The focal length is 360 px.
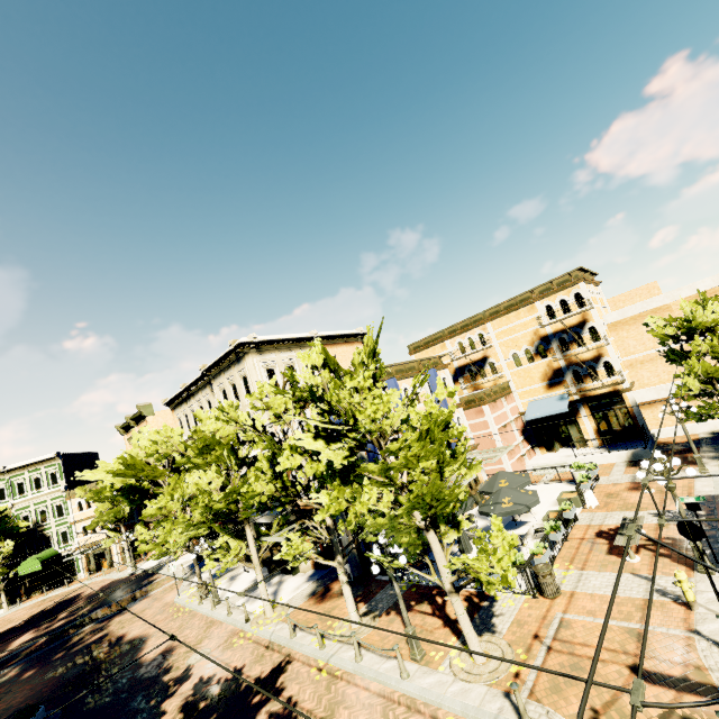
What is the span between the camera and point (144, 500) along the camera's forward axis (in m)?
22.9

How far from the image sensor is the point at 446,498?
952 cm

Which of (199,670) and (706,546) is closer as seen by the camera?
(706,546)

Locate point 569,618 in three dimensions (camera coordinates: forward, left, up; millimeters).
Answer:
(10742, -6261, -7738)

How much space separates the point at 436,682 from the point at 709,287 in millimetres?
26344

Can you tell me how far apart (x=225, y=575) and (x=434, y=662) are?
63.1ft

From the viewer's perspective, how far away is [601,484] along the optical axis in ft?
64.6

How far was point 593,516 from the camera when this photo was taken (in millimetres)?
16406

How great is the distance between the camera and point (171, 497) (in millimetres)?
22625

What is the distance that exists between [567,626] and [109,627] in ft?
87.4

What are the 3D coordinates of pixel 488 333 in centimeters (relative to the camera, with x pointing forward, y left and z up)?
(2934, -1050, 215)

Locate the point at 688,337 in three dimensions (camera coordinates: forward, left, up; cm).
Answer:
(1867, -1707, 114)

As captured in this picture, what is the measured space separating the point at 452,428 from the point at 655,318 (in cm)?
1650

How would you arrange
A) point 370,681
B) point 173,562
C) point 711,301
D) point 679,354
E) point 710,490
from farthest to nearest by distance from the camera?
point 173,562 → point 679,354 → point 711,301 → point 710,490 → point 370,681

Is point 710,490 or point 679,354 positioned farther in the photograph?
point 679,354

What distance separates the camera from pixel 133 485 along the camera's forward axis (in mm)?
22641

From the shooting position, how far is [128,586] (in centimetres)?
3072

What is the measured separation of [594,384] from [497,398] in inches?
251

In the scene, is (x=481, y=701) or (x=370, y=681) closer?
(x=481, y=701)

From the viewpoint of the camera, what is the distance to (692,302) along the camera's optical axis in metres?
18.2

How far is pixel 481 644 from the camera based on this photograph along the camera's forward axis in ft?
35.4

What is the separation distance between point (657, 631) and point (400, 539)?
685cm

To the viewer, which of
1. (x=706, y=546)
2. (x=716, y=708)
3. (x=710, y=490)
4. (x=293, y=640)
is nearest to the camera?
(x=716, y=708)
